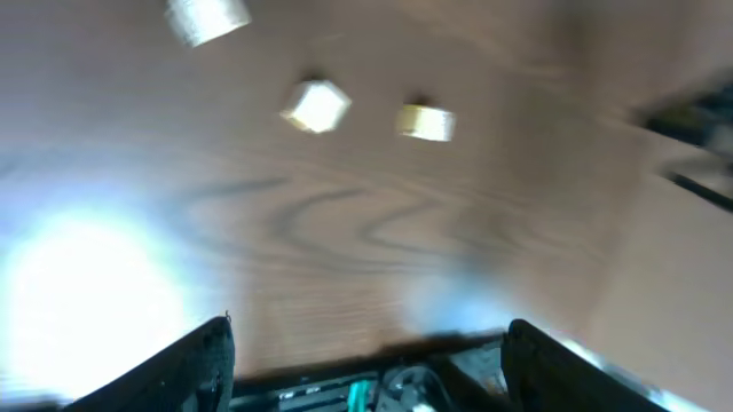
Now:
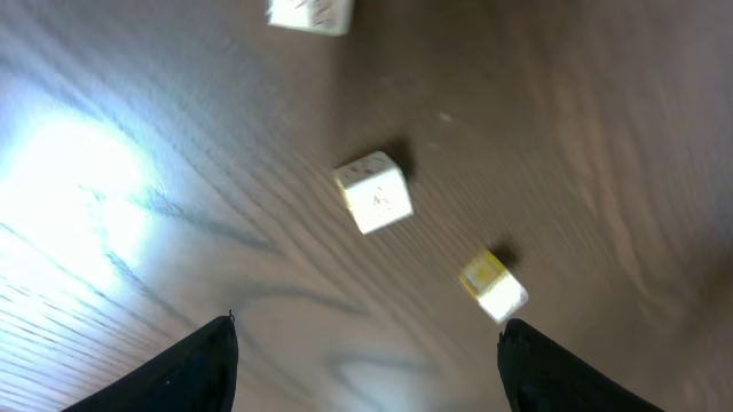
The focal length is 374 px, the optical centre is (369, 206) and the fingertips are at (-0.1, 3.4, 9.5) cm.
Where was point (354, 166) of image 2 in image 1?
[290, 100]
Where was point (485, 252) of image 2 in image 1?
[403, 106]
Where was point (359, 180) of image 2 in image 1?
[297, 104]
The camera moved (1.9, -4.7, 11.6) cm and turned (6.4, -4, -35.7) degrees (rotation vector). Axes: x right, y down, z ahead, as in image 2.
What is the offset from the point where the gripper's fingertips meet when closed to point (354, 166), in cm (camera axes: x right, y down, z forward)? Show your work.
In image 1: (290, 100)
Lens distortion: small
With the camera's turn undone = (290, 100) rotated by (-6.4, 4, 35.7) degrees = (379, 125)
Disparity in y = 125 - 166 = -41 px
Pixels from centre = 125 - 206 = -81 px
Depth = (focal length * move down - pixels from centre * move ahead) / disparity = (374 * (-4.7) - (-81) * 11.6) / (-41) = (-1757.8 - (-939.6)) / (-41) = -818.2 / (-41) = 20.0 cm
Right of the camera = (x - centre x) * depth / focal length = (354 - 369) * 20.0 / 374 = -0.8 cm
Down from the camera = (y - centre y) * depth / focal length = (166 - 206) * 20.0 / 374 = -2.1 cm
From the fingertips = (right, down, depth) - fingertips = (-0.8, -2.1, 20.0) - (-0.1, 3.4, 9.5) = (-0.7, -5.5, 10.5) cm
Would the fingertips close on that exact spot? no
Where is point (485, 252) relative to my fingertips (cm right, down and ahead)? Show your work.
In image 1: (403, 106)
Lens distortion: small
With the camera's turn undone = (403, 106) rotated by (-6.4, 4, 35.7) degrees = (466, 192)
Disparity in y = 192 - 252 = -60 px
Pixels from centre = 192 - 206 = -14 px
Depth = (focal length * move down - pixels from centre * move ahead) / disparity = (374 * (-4.7) - (-14) * 11.6) / (-60) = (-1757.8 - (-162.4)) / (-60) = -1595.4 / (-60) = 26.6 cm
Right of the camera = (x - centre x) * depth / focal length = (485 - 369) * 26.6 / 374 = 8.3 cm
Down from the camera = (y - centre y) * depth / focal length = (252 - 206) * 26.6 / 374 = 3.3 cm
From the fingertips = (right, down, depth) - fingertips = (8.3, 3.3, 26.6) - (-0.1, 3.4, 9.5) = (8.4, -0.1, 17.1) cm
Would the fingertips close on that exact spot? no
